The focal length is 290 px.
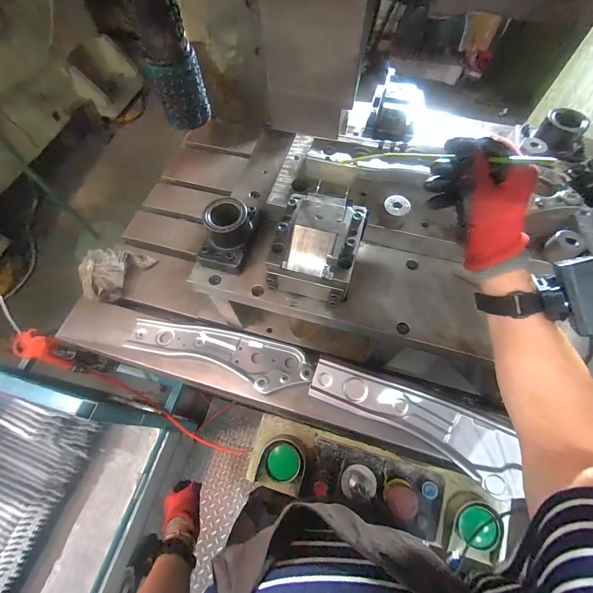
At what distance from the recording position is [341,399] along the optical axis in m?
0.559

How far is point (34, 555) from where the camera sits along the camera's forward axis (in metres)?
0.851

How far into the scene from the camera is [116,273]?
2.348ft

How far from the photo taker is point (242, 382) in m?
0.641

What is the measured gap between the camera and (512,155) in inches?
11.22

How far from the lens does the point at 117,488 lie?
0.926m

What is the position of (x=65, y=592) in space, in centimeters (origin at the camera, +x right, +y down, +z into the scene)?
(-63.9, 82.2, 81.1)

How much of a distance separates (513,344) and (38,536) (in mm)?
1286

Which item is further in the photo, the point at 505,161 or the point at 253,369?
the point at 253,369

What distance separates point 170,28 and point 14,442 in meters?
1.189

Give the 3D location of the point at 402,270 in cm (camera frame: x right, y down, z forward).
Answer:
(18.3, -4.5, 50.3)

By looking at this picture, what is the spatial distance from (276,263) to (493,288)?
0.916 ft

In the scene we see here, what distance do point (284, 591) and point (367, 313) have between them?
340 mm

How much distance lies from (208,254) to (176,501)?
0.512 meters

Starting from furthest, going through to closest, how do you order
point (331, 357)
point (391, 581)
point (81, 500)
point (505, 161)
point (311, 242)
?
point (81, 500) > point (331, 357) > point (311, 242) > point (505, 161) > point (391, 581)

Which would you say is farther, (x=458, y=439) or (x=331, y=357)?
(x=331, y=357)

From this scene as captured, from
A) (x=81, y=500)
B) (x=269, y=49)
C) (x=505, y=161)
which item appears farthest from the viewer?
(x=81, y=500)

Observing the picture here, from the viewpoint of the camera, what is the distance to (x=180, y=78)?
0.278m

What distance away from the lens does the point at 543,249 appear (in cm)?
44.8

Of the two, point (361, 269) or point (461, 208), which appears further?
point (361, 269)

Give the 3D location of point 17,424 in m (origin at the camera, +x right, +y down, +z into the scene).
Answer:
(-0.778, 0.357, 0.815)

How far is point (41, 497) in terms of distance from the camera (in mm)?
846

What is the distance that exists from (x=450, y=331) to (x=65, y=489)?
1.164 metres
